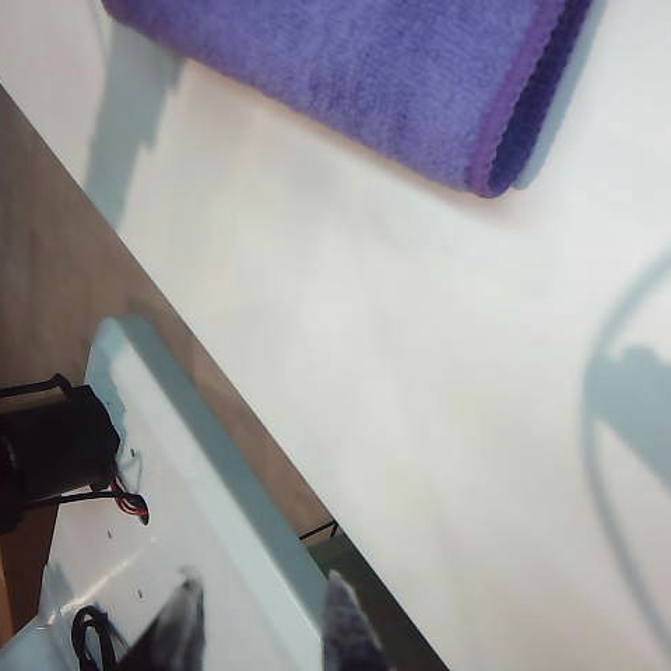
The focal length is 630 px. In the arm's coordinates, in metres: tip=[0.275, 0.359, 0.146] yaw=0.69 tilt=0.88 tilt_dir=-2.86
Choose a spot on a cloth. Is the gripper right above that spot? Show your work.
Cloth: at (361, 62)
Where the gripper would land: (605, 419)
Gap right in the picture ≈ -0.066 m
Gap up in the picture ≈ 0.090 m
Picture right, in the arm's axes = (cos(yaw), sin(yaw)) = (cos(0.69), sin(0.69)) = (0.771, 0.637)
Picture up, in the arm's axes = (-sin(yaw), cos(yaw)) = (-0.637, 0.771)
Move = gap right × picture right + gap up × picture up = -0.066 × (0.771, 0.637) + 0.090 × (-0.637, 0.771) = (-0.108, 0.027) m
Target = tip + move = (0.275, 0.359) + (-0.108, 0.027) = (0.167, 0.386) m
Length of the move = √((-0.108)² + 0.027²) = 0.111 m
Lined up (within 0.02 m)? 0.111 ≥ 0.02, so no
